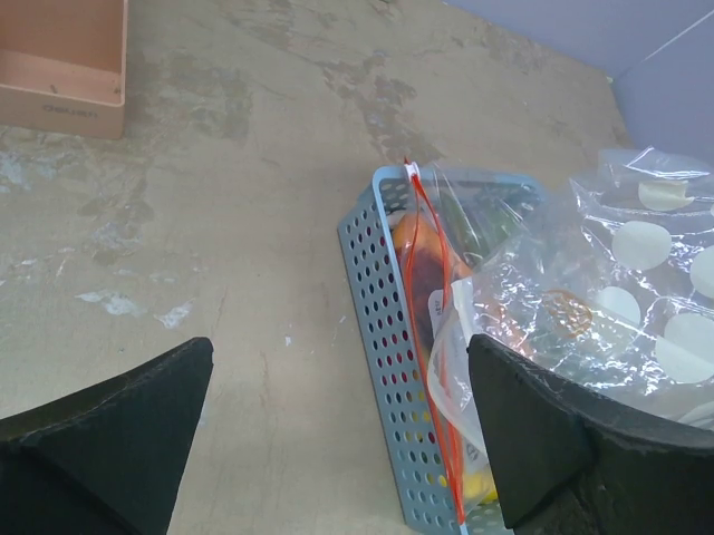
How far is the spot at <230, 275> from me, looking through this camera?
about 0.342 m
Estimate the camera's range to the spot at <163, 212>.
about 0.331 m
From where the camera stands, is the spot at <688, 168> or the spot at <382, 407> closer?
the spot at <688, 168>
